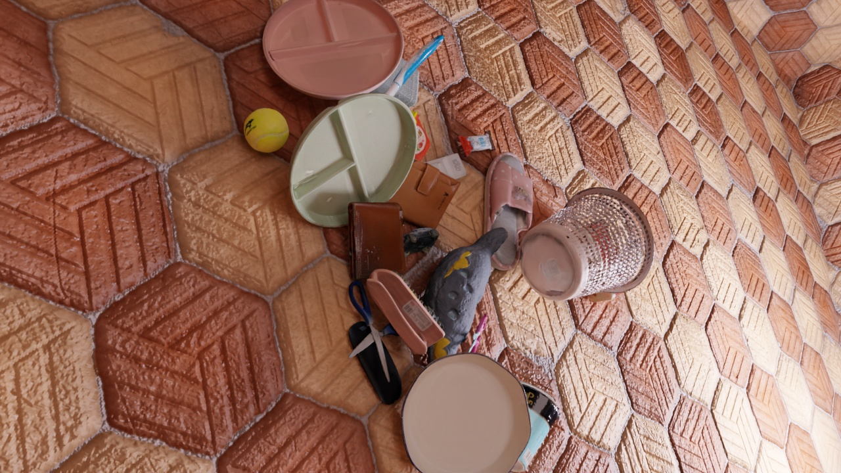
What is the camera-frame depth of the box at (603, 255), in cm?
133.0
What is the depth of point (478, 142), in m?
1.230
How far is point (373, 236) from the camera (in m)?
0.956
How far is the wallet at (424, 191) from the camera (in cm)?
105.0
